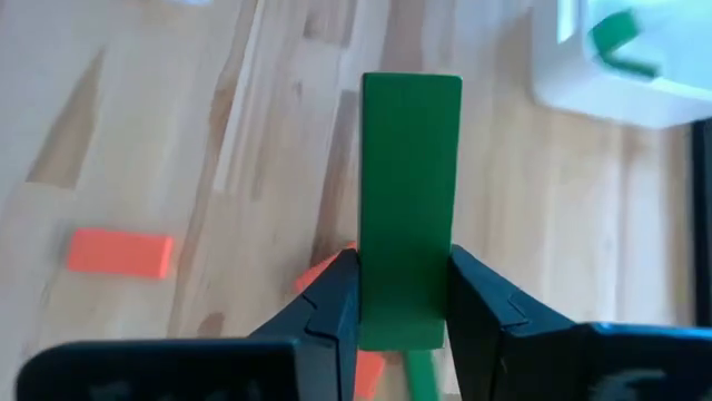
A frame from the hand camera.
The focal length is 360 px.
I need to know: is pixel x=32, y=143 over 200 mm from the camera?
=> Yes.
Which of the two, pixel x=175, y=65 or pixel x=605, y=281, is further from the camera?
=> pixel x=605, y=281
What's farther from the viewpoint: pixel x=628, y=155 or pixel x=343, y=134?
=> pixel x=628, y=155
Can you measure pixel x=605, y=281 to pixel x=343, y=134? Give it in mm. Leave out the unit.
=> 304
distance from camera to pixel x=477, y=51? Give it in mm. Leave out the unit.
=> 373
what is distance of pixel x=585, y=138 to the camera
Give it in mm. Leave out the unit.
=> 389
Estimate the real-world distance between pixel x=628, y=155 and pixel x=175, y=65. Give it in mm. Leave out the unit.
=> 465
